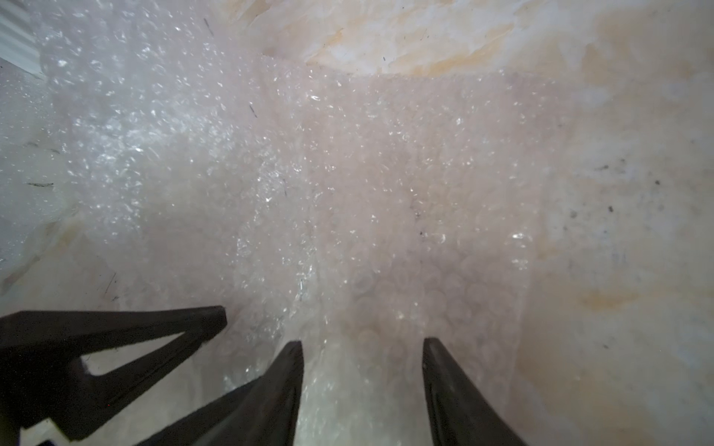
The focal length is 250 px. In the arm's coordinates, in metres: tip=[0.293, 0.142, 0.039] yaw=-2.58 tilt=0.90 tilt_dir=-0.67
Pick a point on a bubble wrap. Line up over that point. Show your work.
Bubble wrap: at (323, 200)
Going straight down, the gripper lands at: (385, 353)
Error right in the picture: about -0.036 m
Error up in the picture: about 0.080 m
Picture right, in the arm's axes = (cos(yaw), sin(yaw)) = (cos(-2.58), sin(-2.58)) = (-0.846, -0.533)
Picture up, in the arm's axes = (-sin(yaw), cos(yaw)) = (0.533, -0.846)
Move = error right * picture right + error up * picture up = -0.036 * (-0.846, -0.533) + 0.080 * (0.533, -0.846) = (0.073, -0.048) m
Goal = tip + move = (0.293, 0.142) + (0.073, -0.048) = (0.366, 0.094) m
Length of the move = sqrt(0.073^2 + (-0.048)^2) = 0.087 m
Lined up before the move (within 0.02 m)? 0.087 >= 0.02, so no
